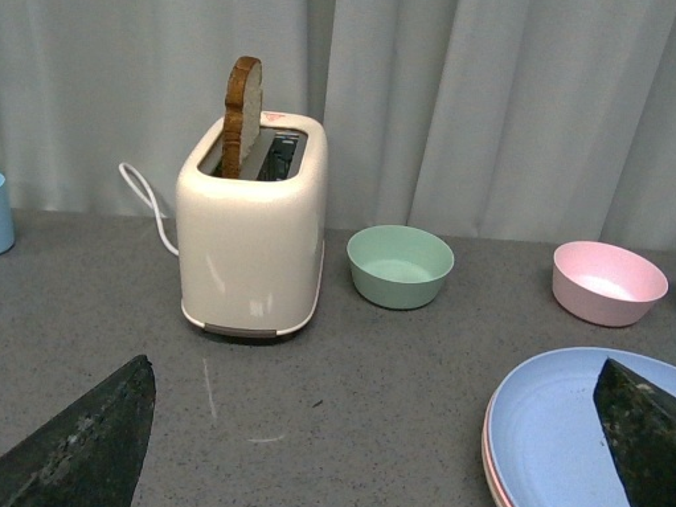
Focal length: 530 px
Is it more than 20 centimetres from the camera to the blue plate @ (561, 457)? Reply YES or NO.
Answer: YES.
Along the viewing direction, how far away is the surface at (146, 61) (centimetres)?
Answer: Estimated at 63.9 centimetres.
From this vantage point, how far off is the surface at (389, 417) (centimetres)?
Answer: Around 44.2 centimetres.
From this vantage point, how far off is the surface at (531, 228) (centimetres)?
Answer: Its depth is about 72.3 centimetres.
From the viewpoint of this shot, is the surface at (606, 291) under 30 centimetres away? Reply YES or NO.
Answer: NO.
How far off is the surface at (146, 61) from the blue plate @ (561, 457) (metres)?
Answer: I get 0.609 metres.
